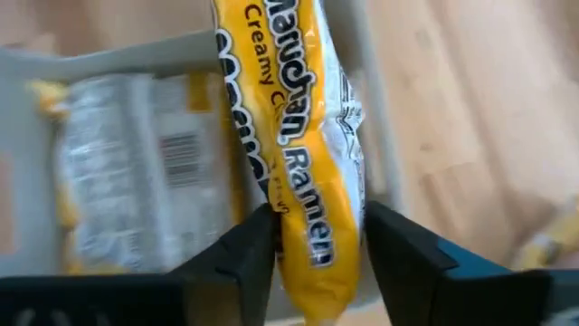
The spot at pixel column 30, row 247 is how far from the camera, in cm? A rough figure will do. 21cm.
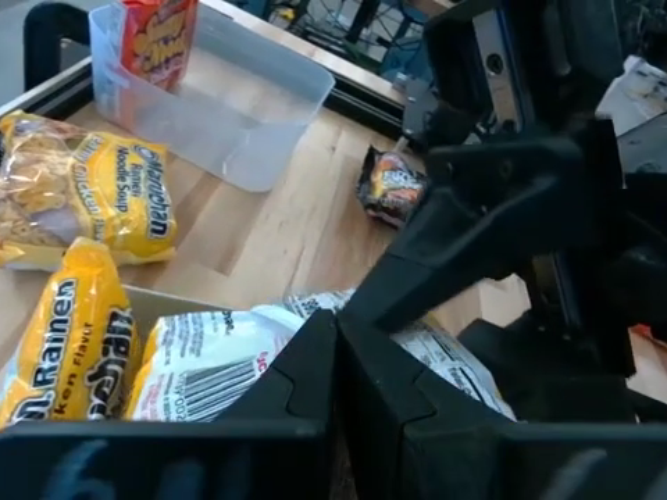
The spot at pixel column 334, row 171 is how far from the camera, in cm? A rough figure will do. 49cm.
